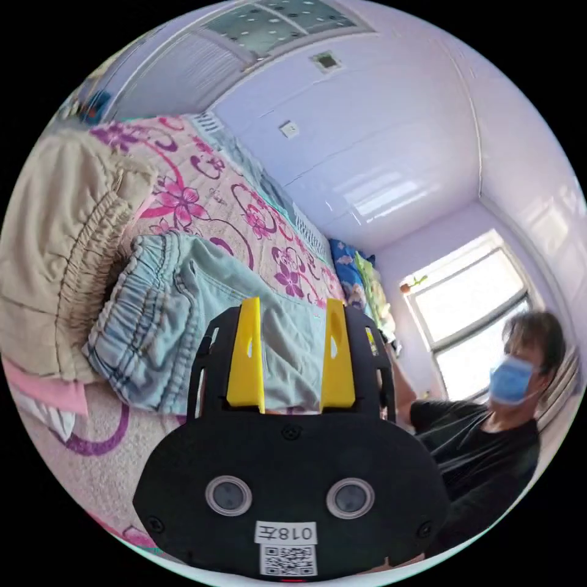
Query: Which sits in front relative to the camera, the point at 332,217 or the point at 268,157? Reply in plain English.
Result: The point at 268,157 sits closer.
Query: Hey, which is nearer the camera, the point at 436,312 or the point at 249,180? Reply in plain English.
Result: That's the point at 249,180.
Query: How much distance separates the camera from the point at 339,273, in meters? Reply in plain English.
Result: That's 1.36 metres.
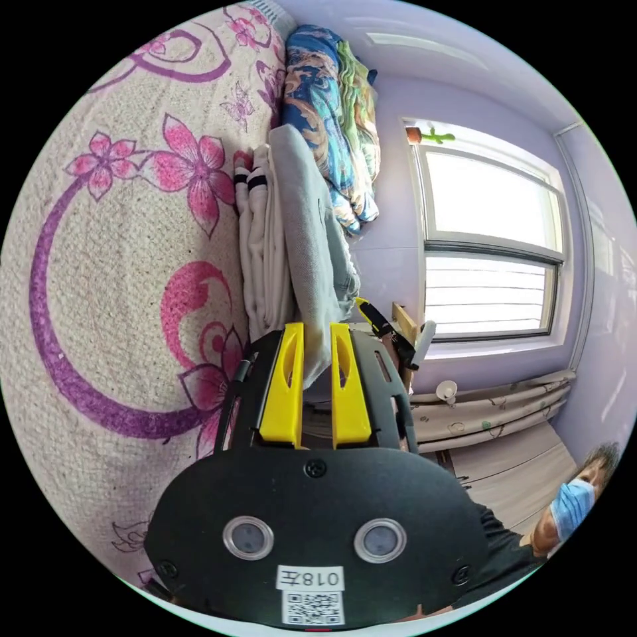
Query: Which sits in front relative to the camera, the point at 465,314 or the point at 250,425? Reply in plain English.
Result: The point at 250,425 sits closer.
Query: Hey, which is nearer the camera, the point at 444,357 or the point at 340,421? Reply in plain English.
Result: That's the point at 340,421.
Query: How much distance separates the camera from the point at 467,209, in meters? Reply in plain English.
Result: That's 0.78 metres.
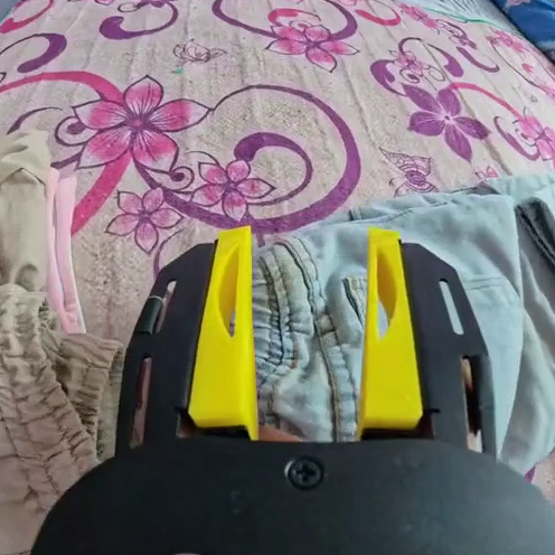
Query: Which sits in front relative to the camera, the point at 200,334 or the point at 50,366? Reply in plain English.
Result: The point at 200,334 sits closer.
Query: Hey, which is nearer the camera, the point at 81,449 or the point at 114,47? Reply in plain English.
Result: That's the point at 81,449.
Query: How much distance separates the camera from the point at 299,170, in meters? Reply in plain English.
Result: That's 0.29 metres.
